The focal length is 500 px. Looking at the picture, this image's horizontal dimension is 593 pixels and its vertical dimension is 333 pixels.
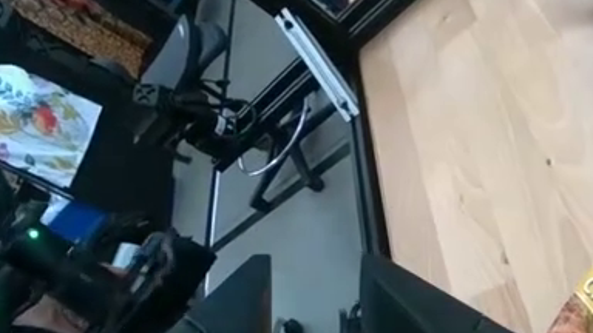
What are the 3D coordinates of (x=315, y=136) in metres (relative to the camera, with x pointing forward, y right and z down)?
(2.261, 0.082, -0.131)

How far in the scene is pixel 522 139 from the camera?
389mm

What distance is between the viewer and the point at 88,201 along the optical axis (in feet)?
8.58

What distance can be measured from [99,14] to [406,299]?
12.357 ft

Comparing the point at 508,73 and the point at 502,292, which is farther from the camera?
the point at 508,73

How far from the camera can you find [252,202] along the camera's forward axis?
95.39 inches

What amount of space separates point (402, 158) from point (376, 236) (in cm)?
8.4

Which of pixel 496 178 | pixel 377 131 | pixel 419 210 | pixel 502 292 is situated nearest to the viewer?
pixel 502 292

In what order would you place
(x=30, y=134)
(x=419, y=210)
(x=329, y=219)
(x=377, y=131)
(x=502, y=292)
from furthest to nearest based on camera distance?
(x=30, y=134) → (x=329, y=219) → (x=377, y=131) → (x=419, y=210) → (x=502, y=292)

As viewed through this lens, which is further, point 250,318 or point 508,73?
point 508,73

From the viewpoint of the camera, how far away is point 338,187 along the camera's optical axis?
6.353 ft

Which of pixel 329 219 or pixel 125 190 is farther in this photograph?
pixel 125 190

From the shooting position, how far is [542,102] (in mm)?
391

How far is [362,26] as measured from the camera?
0.63 m

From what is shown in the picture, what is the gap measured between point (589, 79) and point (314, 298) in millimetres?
1454

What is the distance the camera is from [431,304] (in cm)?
8.0

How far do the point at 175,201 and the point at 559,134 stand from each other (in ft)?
9.96

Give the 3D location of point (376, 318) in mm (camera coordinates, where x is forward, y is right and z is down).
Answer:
(96, 15, 29)

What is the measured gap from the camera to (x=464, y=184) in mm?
412

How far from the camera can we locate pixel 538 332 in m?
0.31

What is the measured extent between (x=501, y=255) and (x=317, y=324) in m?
1.37

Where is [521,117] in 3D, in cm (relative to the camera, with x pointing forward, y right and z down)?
(40.0, 17.3, -3.7)

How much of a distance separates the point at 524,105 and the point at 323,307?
1.36 m
